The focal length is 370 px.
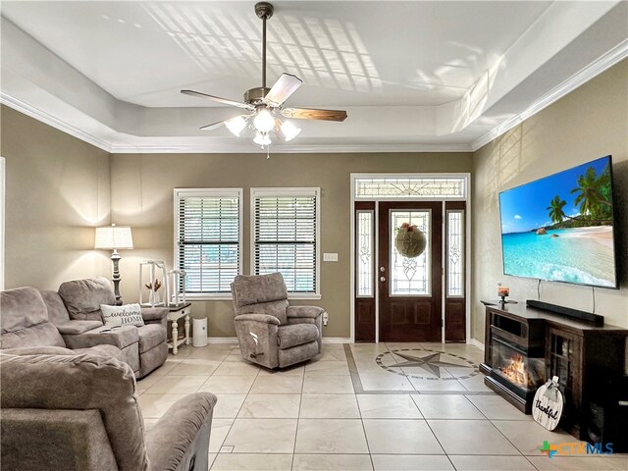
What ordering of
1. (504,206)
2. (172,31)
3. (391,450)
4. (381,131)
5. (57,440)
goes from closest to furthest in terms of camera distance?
(57,440), (391,450), (172,31), (504,206), (381,131)

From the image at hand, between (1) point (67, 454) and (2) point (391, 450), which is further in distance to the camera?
(2) point (391, 450)

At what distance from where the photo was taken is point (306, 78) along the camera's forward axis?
13.1 ft

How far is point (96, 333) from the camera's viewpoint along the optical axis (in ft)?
11.9

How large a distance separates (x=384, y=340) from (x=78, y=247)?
4318 mm

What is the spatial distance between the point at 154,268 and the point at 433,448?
4242 mm

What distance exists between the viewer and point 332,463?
244 cm

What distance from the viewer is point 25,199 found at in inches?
152

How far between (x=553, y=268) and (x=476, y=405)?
1394mm

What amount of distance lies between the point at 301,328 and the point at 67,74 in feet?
12.0

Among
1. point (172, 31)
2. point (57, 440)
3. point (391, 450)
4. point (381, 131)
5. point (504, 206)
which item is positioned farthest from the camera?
point (381, 131)

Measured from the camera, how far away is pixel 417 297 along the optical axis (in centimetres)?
546

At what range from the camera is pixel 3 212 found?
3.59 metres

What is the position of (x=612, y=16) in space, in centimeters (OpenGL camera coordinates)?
(188, 138, -236)

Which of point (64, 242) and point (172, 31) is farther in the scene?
point (64, 242)

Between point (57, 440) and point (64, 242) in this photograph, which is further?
point (64, 242)

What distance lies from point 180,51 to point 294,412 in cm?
340

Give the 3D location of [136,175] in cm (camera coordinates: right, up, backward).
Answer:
(-261, 89, -551)

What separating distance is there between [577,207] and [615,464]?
180 cm

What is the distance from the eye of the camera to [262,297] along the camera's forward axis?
4.79 metres

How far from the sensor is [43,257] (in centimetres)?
413

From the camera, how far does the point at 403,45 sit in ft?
11.0

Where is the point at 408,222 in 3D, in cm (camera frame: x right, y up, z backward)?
(139, 19, -548)
